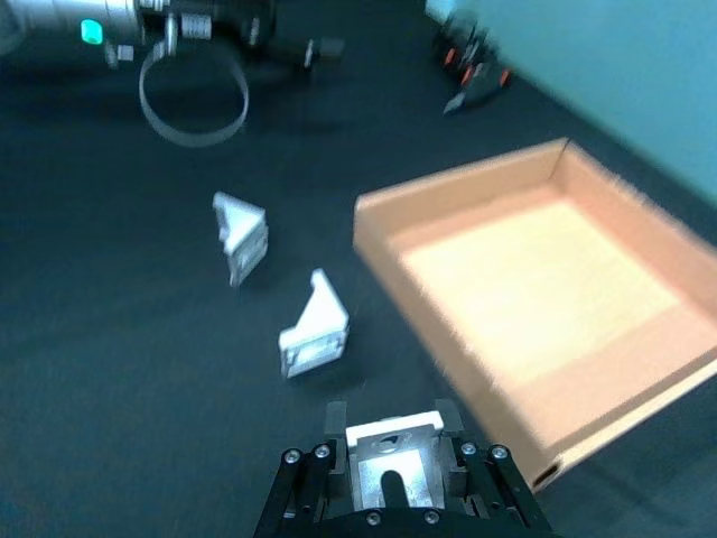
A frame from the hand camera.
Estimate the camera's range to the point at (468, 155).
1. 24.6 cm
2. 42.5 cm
2.
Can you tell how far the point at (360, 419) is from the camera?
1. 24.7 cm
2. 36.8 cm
1.
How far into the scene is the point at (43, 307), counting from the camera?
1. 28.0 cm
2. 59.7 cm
1.
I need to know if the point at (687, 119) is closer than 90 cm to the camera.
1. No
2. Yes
2.
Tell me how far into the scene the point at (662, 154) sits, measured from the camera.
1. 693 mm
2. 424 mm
1.
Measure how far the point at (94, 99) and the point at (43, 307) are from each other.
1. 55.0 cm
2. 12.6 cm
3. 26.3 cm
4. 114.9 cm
3.
